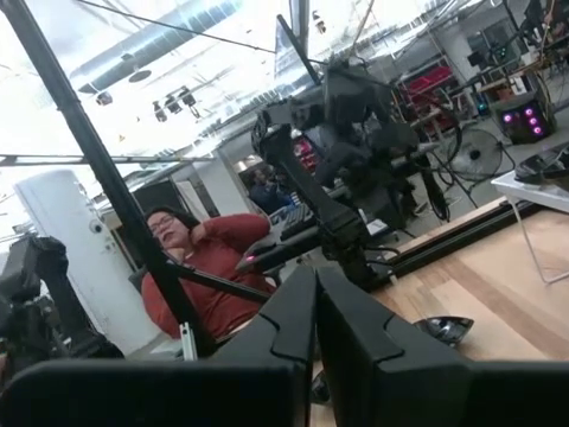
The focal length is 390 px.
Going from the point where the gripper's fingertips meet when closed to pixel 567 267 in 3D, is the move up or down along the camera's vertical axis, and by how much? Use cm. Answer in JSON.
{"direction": "down", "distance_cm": 5.1}

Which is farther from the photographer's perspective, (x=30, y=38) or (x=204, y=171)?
(x=204, y=171)

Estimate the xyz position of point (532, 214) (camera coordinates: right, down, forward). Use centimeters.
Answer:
(44.7, 0.1, 70.3)

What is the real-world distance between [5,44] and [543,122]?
4.645 m

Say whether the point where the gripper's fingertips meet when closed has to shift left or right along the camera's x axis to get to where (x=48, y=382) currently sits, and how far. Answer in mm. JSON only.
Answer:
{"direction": "left", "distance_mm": 32}

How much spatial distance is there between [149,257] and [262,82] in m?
4.271

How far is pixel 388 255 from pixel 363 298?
0.745 m

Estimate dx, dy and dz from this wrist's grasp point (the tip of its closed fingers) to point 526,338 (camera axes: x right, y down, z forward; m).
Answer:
(0.254, 0.116, 0.312)

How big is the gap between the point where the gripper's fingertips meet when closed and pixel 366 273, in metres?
0.667

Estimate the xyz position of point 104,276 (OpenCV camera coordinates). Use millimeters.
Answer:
(-1680, 593, 3606)

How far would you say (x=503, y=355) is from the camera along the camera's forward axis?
41.5 cm

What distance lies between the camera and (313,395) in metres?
0.489

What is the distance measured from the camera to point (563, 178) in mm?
327

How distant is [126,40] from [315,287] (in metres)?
4.160

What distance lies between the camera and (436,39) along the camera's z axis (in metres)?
4.343

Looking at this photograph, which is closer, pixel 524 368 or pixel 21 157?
pixel 524 368

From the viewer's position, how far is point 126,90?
13.298 ft

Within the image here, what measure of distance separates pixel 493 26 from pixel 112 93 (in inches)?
158.82

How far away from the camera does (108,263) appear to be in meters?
3.653

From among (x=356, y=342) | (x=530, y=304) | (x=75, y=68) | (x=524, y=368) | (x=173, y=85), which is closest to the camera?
(x=524, y=368)

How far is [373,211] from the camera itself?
532 millimetres

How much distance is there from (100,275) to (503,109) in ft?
13.492

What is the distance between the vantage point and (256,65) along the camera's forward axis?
464.3cm

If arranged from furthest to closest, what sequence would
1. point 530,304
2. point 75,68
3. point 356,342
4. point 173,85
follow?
1. point 173,85
2. point 75,68
3. point 530,304
4. point 356,342

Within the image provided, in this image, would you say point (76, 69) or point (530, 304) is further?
point (76, 69)

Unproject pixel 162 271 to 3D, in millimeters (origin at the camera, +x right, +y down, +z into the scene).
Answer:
(-232, 110, 738)

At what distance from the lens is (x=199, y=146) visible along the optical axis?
15.365 ft
